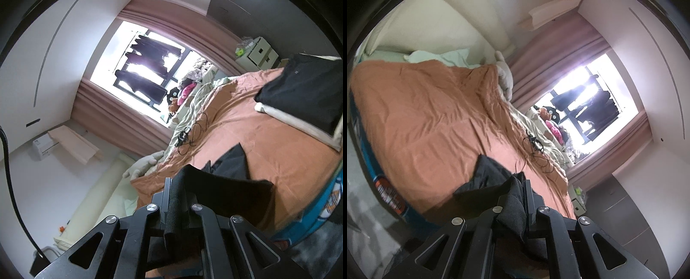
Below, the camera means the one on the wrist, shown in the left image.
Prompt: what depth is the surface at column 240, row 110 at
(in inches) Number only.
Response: 26

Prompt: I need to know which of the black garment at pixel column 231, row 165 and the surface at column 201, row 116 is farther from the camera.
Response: surface at column 201, row 116

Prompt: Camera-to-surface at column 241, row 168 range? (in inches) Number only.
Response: 16

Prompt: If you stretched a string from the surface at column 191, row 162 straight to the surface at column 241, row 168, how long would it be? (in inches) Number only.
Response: 20

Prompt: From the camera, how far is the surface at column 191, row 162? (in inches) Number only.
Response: 36

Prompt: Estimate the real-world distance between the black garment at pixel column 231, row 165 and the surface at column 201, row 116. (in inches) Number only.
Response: 25

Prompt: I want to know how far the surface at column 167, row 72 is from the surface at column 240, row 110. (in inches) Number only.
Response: 68

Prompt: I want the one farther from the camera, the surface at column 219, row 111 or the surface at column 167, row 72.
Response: surface at column 167, row 72

